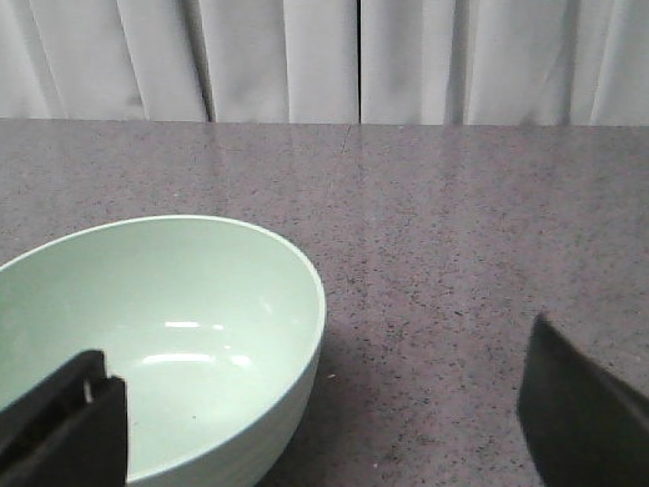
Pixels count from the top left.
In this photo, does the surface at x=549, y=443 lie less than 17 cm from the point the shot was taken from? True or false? True.
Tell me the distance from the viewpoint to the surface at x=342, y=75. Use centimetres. 74.2 cm.
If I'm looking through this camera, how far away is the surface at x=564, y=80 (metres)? 0.703 m.
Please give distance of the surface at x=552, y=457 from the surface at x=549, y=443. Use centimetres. 0.2 cm.
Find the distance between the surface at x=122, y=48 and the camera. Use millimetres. 763 mm.
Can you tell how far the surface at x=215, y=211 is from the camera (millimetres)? 601 mm.
